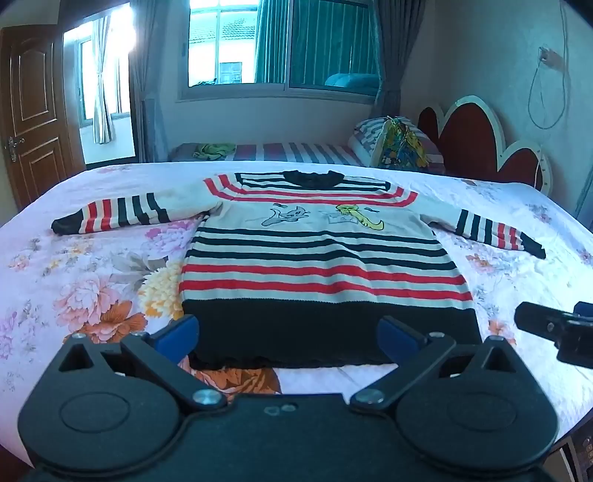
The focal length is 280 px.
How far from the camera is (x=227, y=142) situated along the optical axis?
1.861 meters

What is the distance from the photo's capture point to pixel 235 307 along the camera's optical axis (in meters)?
0.313

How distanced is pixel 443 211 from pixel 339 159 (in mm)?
1289

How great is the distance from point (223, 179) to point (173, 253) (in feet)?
0.949

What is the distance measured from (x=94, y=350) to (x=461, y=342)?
1.155 feet

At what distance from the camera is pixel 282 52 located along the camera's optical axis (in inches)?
68.87

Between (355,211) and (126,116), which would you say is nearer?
(355,211)

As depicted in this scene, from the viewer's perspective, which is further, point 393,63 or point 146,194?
point 393,63

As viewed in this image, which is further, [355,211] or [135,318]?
[355,211]

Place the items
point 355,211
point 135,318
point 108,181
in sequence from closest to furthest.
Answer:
1. point 135,318
2. point 355,211
3. point 108,181

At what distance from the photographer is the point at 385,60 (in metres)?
1.655

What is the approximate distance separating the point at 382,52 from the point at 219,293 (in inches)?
86.31

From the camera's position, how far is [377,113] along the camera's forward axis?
76.28 inches

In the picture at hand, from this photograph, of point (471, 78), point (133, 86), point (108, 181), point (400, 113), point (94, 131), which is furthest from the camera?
point (94, 131)

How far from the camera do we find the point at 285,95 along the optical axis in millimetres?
1869

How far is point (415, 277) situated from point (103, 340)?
424mm

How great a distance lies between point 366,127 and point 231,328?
1899mm

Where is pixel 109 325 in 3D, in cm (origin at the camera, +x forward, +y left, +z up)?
(26.6, 21.5, -8.7)

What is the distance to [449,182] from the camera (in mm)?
780

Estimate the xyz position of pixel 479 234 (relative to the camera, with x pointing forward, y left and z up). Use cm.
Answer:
(50.4, -42.0, 3.8)

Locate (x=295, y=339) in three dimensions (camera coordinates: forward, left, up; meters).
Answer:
(0.285, -0.006, -0.093)

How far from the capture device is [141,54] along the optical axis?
1.365 m

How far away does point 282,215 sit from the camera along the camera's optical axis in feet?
1.663
